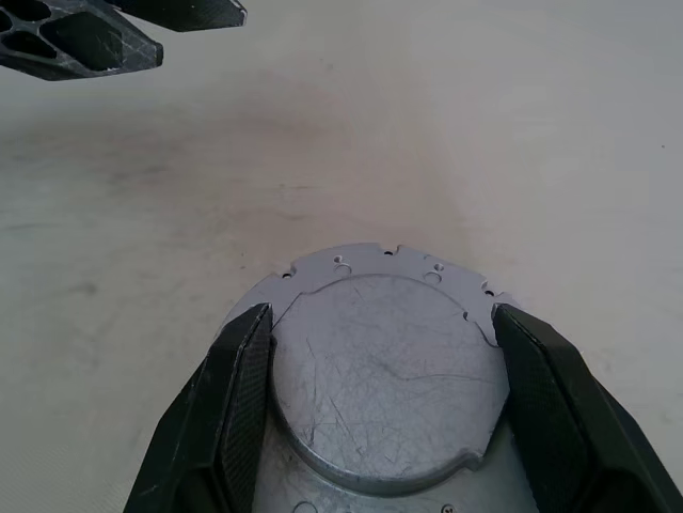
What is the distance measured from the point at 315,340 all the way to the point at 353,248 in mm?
31

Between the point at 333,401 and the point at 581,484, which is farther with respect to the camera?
the point at 333,401

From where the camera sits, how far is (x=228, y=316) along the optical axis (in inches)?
4.35

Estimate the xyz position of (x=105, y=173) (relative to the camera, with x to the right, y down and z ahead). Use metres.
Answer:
(-0.098, -0.034, 0.176)

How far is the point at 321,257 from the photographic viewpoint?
4.65 inches

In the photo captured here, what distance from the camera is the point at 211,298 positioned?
13.3cm

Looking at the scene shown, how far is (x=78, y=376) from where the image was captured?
11.4 centimetres

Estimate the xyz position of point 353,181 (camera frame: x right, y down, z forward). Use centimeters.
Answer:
(0.7, -3.0, 17.2)

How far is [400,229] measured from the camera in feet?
0.50

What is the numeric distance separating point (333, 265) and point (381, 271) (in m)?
0.01

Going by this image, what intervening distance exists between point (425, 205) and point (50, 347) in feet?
0.43

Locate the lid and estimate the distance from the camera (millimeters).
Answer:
[385,368], 95 millimeters

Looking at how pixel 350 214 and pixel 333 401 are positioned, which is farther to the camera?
pixel 350 214

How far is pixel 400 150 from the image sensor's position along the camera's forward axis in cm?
18.4

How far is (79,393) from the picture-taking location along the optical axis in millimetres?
110

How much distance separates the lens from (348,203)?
163mm

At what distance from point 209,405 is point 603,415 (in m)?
0.06

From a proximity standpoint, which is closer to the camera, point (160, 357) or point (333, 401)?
point (333, 401)
